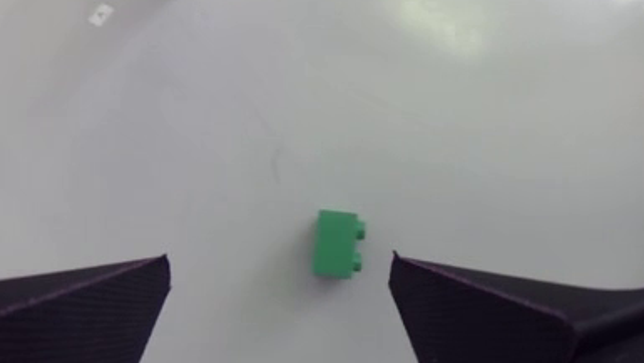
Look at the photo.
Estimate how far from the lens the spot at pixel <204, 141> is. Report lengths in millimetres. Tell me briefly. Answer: Somewhere near 222 mm.
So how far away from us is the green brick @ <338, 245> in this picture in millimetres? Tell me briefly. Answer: Depth: 180 mm.
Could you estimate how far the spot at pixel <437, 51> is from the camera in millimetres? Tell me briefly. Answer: It's about 226 mm away.
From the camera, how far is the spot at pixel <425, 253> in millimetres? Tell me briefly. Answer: 208 mm.
